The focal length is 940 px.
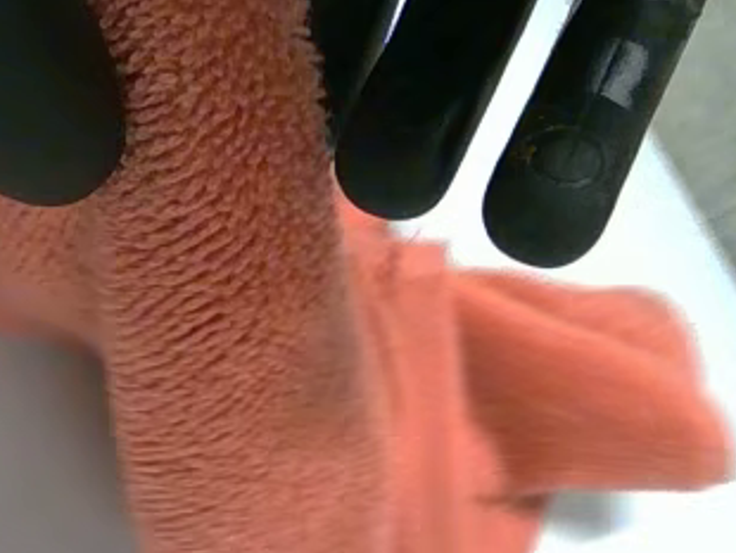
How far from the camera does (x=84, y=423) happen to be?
0.716ft

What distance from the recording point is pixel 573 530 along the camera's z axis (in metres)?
0.349

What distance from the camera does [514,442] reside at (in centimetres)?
33.4

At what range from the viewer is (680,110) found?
0.697m

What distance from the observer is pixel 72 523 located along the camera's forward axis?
204 millimetres

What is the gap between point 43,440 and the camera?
20.8cm

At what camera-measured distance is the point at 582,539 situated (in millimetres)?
350

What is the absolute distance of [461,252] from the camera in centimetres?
39.2

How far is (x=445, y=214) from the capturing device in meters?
0.398
